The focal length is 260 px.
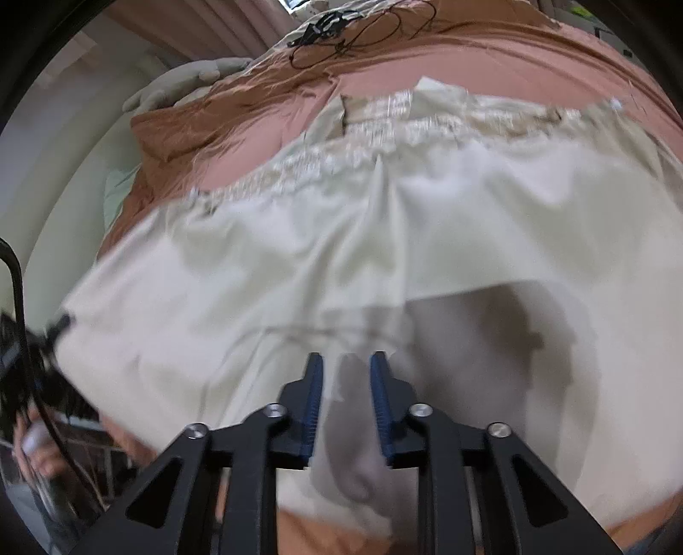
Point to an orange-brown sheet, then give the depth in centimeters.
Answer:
(265, 127), 45.1 centimeters

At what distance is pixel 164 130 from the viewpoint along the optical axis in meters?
0.60

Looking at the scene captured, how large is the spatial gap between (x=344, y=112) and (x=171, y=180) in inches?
25.25

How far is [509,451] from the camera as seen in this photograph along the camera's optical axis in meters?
0.05

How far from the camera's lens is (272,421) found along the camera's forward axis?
0.229 ft

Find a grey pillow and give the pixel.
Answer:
(184, 81)

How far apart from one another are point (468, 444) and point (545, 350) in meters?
0.08

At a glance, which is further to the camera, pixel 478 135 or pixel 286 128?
pixel 286 128

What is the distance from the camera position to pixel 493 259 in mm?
134

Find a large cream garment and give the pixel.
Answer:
(298, 265)

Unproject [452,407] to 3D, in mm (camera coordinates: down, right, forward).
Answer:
(55, 51, 110)

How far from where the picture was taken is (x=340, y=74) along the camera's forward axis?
1.332ft

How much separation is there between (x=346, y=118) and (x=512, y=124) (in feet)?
0.67

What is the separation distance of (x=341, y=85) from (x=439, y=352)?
1.619 ft

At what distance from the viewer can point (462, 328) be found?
0.414 feet

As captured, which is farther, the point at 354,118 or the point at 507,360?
the point at 354,118

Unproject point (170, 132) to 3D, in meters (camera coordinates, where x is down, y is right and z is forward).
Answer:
(-0.536, -0.579, 0.606)

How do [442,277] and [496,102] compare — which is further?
[496,102]

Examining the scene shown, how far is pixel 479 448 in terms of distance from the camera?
6.0 cm

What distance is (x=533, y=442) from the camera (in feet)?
0.28
